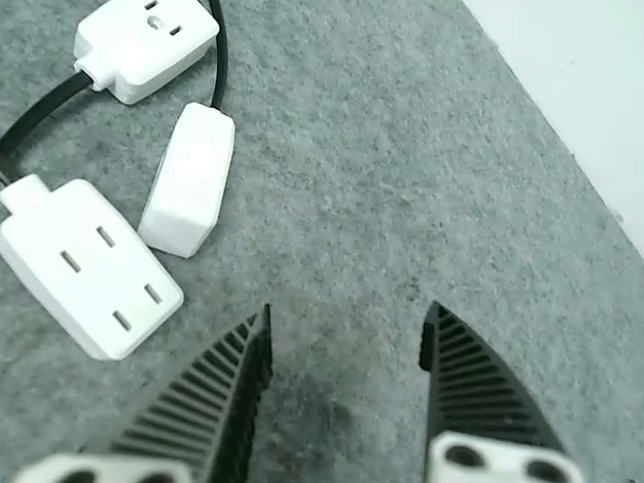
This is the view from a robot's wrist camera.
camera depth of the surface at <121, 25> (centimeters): 16.5
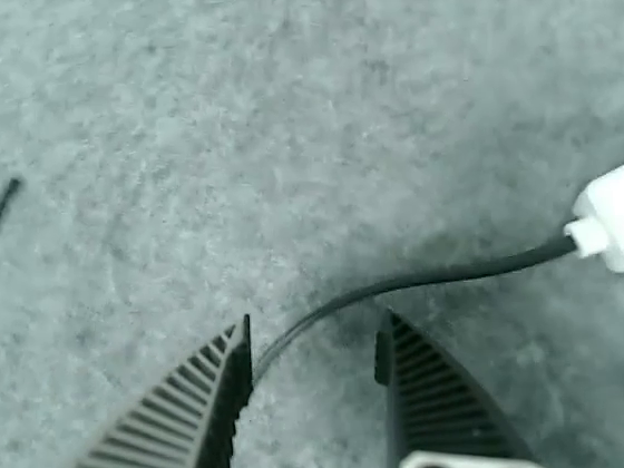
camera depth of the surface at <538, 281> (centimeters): 16.7
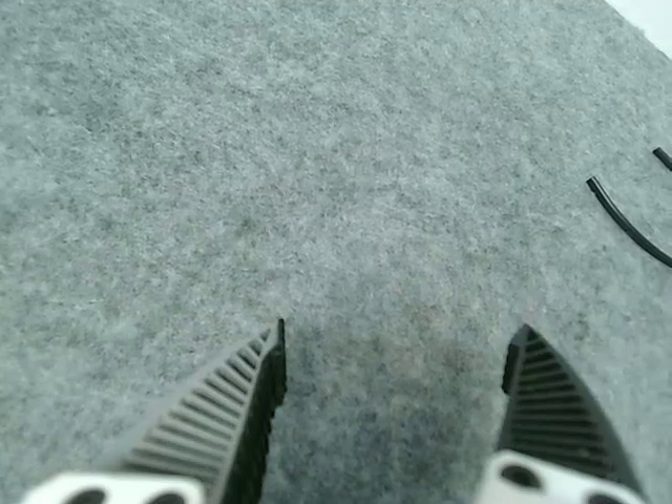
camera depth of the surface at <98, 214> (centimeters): 15.9
